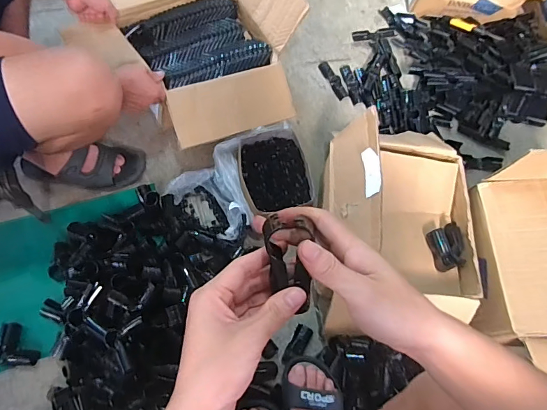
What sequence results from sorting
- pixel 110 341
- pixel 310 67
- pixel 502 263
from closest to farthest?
pixel 110 341
pixel 502 263
pixel 310 67

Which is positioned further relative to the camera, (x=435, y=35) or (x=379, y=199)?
(x=435, y=35)

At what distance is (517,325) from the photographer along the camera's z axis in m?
0.738

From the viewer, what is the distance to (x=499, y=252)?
2.603ft

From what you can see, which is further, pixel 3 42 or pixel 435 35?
pixel 435 35

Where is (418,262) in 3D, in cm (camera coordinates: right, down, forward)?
(29.7, 11.9, 84.7)

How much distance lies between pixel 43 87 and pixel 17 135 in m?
0.085

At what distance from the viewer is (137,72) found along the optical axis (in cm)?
79.6

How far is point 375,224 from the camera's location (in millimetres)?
671

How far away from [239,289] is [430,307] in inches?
6.08

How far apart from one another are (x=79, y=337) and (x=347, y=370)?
1.631ft

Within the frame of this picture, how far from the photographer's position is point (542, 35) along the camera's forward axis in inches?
48.24

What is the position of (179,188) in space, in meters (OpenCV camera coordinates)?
(-0.218, -0.038, 0.901)

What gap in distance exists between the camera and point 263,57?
38.81 inches

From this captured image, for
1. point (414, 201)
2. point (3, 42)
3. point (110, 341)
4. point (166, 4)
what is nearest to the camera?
point (3, 42)

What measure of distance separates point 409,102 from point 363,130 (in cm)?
34.3

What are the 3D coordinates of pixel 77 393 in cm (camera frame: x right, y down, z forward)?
(-34.0, 32.8, 66.0)

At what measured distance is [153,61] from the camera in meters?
0.940

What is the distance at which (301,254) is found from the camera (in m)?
0.318

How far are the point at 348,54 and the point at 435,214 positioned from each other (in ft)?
1.752

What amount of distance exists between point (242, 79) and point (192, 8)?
268mm

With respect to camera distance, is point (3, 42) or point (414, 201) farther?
point (414, 201)

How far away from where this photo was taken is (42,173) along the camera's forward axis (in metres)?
0.878
